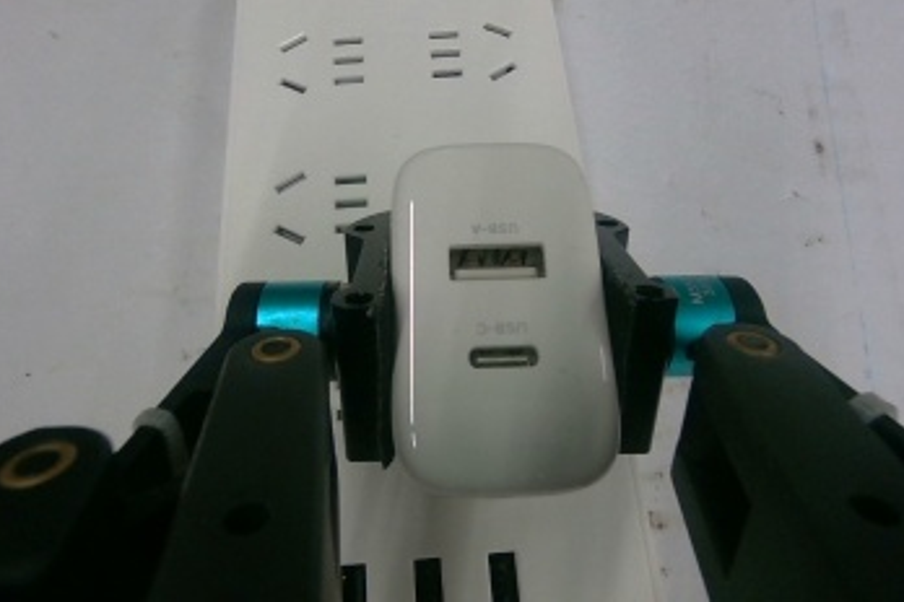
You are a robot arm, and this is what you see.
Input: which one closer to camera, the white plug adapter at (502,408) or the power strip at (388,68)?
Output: the white plug adapter
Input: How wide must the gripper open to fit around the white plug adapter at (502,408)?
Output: About 33 mm, judging by the image.
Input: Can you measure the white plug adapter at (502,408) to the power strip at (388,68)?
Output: Approximately 97 mm.
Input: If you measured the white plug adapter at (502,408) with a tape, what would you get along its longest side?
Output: 59 mm, roughly.
